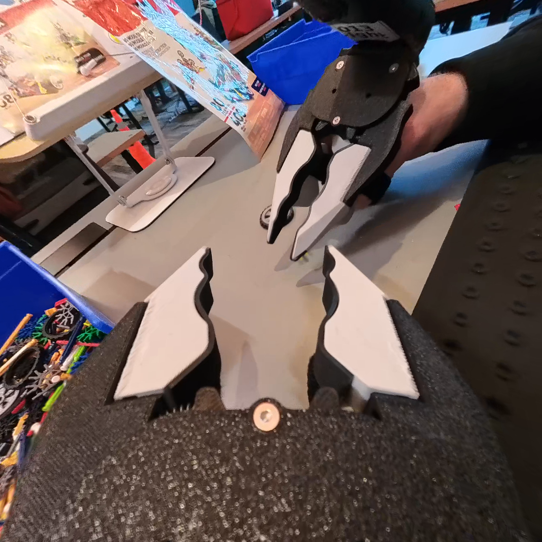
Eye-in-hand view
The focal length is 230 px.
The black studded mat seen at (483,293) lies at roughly 15 centimeters from the camera.
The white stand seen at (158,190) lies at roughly 45 centimeters from the camera.
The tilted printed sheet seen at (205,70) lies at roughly 39 centimeters from the camera.
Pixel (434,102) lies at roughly 18 centimeters from the camera.
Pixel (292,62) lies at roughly 44 centimeters from the camera.
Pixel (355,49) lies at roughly 17 centimeters from the camera.
